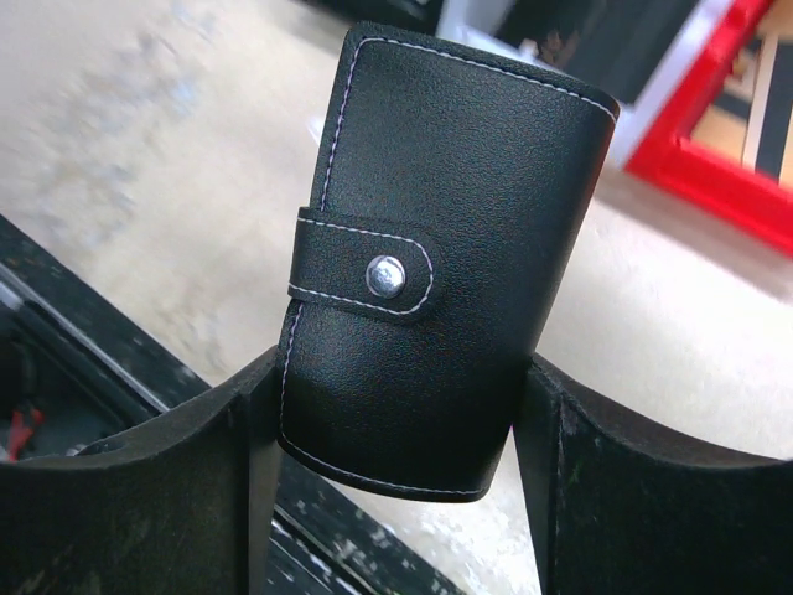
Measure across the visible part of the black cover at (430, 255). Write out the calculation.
Real span ≈ 10.3 cm
Endpoints: (365, 487), (487, 54)
Apparent span = √((487 − 365)² + (487 − 54)²) = 450 px
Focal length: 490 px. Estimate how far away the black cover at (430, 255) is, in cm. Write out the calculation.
Distance from the camera = focal length × real span / apparent span = 490 × 10.3 / 450 = 11.2 cm
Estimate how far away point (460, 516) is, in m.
0.282
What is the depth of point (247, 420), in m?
0.099
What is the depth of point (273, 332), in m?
0.313
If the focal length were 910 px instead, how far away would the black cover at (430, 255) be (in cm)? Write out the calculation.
Distance from the camera = focal length × real span / apparent span = 910 × 10.3 / 450 = 20.8 cm
